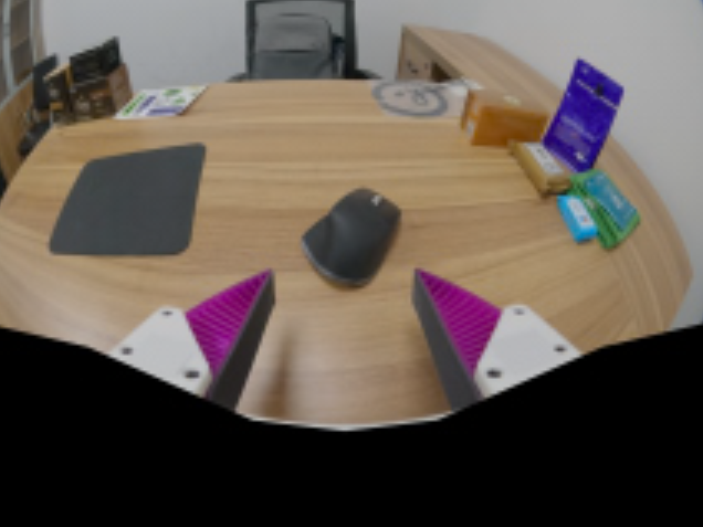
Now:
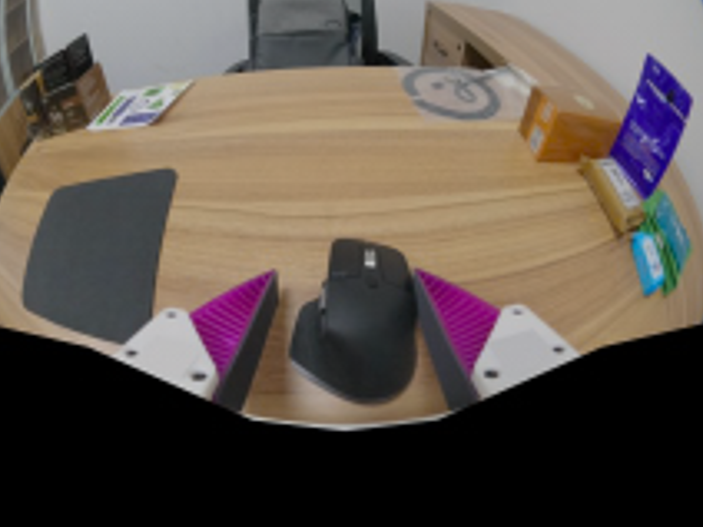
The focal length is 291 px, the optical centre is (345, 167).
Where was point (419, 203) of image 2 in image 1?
[378, 165]
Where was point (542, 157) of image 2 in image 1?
[475, 141]
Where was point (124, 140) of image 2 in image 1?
[153, 126]
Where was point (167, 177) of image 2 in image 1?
[197, 150]
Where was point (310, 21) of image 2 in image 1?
[299, 42]
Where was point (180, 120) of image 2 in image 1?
[202, 113]
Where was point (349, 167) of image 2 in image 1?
[331, 143]
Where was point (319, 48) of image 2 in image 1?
[307, 65]
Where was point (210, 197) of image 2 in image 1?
[234, 160]
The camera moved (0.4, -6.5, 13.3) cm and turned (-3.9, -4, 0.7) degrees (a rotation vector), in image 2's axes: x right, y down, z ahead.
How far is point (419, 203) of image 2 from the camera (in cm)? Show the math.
In image 1: (378, 165)
Lens distortion: small
Without the rotation = (378, 165) rotated by (3.9, 4, -0.7) degrees = (399, 144)
Disparity in y = 144 - 203 = -59 px
Pixels from centre = 144 - 167 = -23 px
Depth = (focal length * move down - pixels from centre * move ahead) / disparity = (291 * (-6.5) - (-23) * 13.3) / (-59) = (-1891.5 - (-305.9)) / (-59) = -1585.6 / (-59) = 26.9 cm
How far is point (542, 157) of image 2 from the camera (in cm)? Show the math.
In image 1: (475, 141)
Lens distortion: too large to triangulate
Depth ~ 30.1 cm
